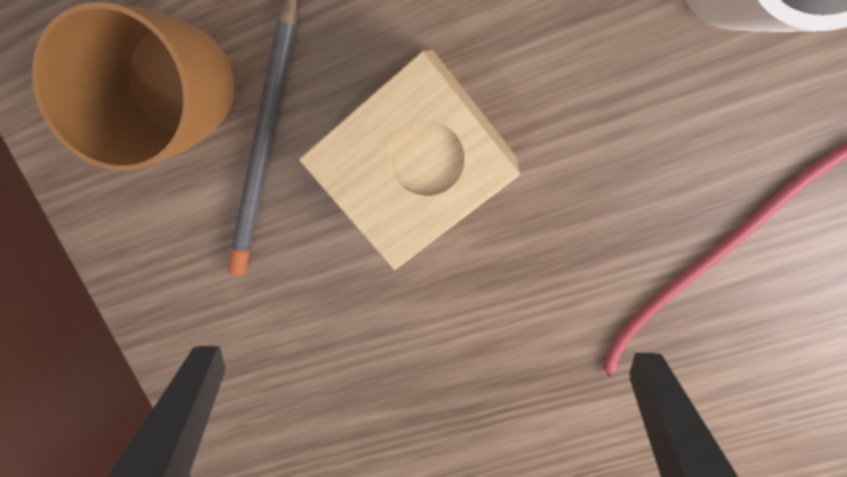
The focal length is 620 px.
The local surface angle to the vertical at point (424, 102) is 90 degrees.
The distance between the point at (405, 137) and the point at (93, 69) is 135 mm.
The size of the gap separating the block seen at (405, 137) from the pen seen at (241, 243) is 22 mm.
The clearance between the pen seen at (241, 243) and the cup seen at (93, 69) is 13 mm.
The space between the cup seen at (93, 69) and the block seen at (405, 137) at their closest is 40 mm.
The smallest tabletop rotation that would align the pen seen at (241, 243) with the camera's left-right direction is 74 degrees.
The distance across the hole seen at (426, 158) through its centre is 29 mm.
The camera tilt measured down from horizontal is 72 degrees.
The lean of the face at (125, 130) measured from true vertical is 7 degrees.
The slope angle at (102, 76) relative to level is 82 degrees.
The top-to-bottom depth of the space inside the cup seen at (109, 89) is 52 mm.
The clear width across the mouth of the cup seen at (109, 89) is 56 mm.
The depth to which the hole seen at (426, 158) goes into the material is 4 mm.
